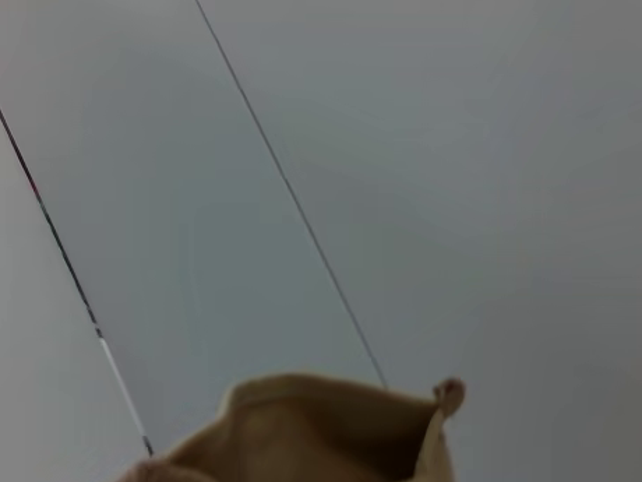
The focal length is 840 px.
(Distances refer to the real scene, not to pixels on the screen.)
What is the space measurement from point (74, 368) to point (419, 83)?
23.36 inches

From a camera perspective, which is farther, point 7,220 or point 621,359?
point 7,220

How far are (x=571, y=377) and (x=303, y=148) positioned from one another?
0.28 m

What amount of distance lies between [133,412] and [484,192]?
0.59 metres

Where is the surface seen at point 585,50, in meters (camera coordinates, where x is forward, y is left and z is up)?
(0.517, -0.160, 0.115)

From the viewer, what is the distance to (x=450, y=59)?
1.920 feet

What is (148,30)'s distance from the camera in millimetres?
811

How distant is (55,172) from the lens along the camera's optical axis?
998 millimetres

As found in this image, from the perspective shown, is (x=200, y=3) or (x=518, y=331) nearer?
(x=518, y=331)

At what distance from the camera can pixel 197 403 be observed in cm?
91.2

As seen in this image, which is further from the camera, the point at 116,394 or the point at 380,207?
the point at 116,394

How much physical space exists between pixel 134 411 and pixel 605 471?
59.8cm

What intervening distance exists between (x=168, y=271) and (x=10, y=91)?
32.9 centimetres

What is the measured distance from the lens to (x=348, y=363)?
28.92 inches

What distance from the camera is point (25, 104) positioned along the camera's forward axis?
1.00 meters

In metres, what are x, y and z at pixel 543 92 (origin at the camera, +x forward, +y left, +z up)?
(0.542, -0.142, 0.094)

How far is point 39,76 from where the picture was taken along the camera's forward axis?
969mm

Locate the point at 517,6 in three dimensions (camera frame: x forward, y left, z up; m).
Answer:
(0.541, -0.124, 0.148)

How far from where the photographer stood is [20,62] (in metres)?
0.99

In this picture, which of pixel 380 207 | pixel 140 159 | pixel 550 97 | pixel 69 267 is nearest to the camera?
pixel 550 97

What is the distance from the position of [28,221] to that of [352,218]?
0.51m

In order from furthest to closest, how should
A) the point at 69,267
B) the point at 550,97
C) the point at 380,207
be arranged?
the point at 69,267 → the point at 380,207 → the point at 550,97

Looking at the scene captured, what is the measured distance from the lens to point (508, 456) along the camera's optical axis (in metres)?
0.64
